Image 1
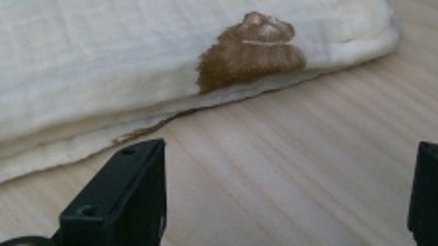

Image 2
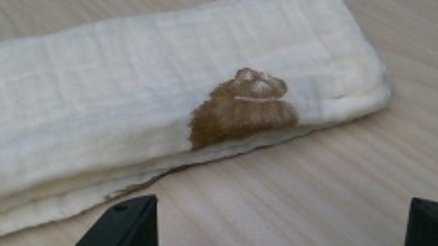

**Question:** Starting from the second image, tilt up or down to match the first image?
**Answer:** Down.

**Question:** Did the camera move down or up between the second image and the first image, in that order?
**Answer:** Down.

